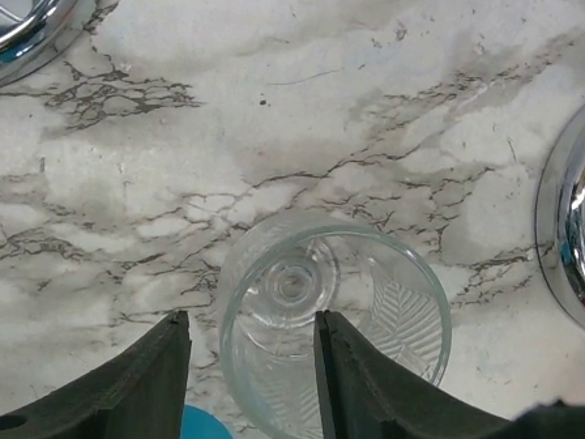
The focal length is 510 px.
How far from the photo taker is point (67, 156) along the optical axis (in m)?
0.238

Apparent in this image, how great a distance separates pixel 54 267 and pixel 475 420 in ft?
0.718

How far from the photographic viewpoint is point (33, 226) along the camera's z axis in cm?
23.7

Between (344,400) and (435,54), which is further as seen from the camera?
(435,54)

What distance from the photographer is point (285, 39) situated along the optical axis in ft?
0.821

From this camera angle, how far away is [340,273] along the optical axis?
255 mm

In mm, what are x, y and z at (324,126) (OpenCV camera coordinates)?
(15, -45, 255)

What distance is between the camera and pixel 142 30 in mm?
240

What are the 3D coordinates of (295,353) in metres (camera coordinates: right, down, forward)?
(0.002, 0.067, 0.253)

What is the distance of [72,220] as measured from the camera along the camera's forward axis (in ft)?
0.786

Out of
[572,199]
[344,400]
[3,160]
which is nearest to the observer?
[344,400]

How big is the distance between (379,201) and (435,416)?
19.3cm

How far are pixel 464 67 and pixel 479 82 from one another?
11mm

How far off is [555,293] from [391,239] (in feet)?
0.339

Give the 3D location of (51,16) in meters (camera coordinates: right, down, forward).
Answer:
(-0.102, -0.086, 0.218)

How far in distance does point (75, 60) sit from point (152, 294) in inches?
4.50

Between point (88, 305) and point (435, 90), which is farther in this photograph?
point (435, 90)

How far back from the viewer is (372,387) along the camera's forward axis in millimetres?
88

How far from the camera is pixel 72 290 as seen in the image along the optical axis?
9.50 inches

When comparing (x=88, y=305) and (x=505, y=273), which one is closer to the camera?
(x=88, y=305)

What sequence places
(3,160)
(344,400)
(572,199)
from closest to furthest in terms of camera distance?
1. (344,400)
2. (3,160)
3. (572,199)

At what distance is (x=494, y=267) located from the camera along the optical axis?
0.274 metres

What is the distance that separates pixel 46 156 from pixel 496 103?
223 mm
